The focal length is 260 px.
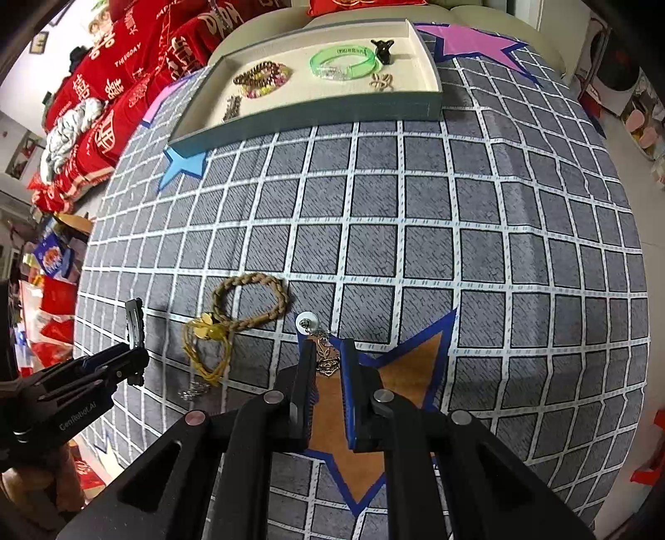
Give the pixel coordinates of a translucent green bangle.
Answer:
(345, 62)

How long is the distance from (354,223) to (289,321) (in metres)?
0.08

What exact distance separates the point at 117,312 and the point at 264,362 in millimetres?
221

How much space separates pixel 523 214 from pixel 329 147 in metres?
0.17

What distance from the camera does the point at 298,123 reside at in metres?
0.20

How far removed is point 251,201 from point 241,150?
0.07m

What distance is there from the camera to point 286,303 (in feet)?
0.58

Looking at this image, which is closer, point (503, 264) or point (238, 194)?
point (503, 264)

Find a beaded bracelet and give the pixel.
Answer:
[262,79]

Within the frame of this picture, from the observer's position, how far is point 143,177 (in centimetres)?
28.0

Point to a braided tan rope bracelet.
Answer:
[254, 299]

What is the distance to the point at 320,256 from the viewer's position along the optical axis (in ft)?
0.59

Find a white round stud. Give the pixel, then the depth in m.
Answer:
(307, 322), 0.132 m

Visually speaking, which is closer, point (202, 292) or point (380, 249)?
point (380, 249)

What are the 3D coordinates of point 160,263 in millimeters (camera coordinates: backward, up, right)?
(-225, 21, -171)

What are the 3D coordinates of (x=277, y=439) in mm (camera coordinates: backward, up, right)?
(-62, -44, -14)

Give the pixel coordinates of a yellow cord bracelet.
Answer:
(208, 349)

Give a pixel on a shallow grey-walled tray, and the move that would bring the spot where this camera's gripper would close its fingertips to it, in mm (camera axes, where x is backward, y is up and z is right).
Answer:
(316, 114), offset (-64, 188, -9)

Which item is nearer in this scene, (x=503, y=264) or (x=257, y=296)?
(x=503, y=264)

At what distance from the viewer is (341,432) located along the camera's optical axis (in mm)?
151

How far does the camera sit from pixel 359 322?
164 mm

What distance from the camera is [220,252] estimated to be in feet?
0.67

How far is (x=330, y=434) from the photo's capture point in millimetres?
152
